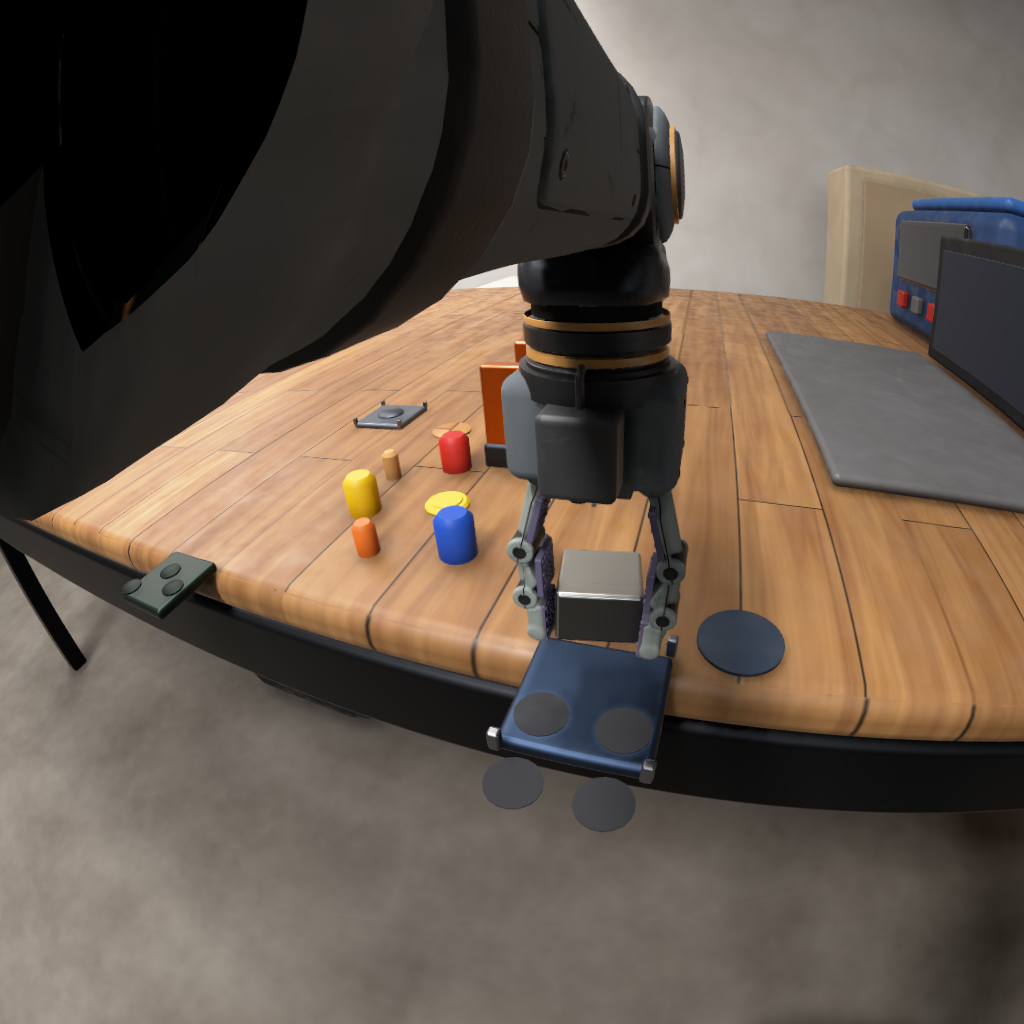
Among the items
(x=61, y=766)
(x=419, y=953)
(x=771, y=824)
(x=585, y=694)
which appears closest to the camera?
(x=585, y=694)

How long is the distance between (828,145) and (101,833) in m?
4.659

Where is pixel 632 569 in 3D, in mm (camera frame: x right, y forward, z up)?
(71, 306, -34)

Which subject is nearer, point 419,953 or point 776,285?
point 419,953

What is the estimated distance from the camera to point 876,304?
214.2cm

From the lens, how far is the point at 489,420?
0.621 meters

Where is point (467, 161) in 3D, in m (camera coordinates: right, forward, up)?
(-0.003, 0.030, 0.024)

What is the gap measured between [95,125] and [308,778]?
1.431m

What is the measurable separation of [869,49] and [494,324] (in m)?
3.326

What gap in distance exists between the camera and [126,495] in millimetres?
688

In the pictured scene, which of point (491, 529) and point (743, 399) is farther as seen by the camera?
point (743, 399)

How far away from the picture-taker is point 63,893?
74.2 cm

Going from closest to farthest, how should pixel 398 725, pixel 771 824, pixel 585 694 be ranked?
pixel 585 694, pixel 398 725, pixel 771 824

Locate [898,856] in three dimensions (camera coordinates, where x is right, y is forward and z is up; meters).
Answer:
(0.876, 0.787, -0.781)

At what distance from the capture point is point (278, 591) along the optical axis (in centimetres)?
46.8

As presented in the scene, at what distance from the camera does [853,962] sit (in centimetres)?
61.7

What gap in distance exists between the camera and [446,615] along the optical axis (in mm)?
423

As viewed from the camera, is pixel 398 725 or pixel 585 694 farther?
pixel 398 725

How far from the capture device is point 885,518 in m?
0.485

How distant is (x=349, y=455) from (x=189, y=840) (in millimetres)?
1091

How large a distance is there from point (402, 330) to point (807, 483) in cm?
130.8

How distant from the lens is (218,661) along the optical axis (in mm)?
1524

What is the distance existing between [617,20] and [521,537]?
152.58 inches
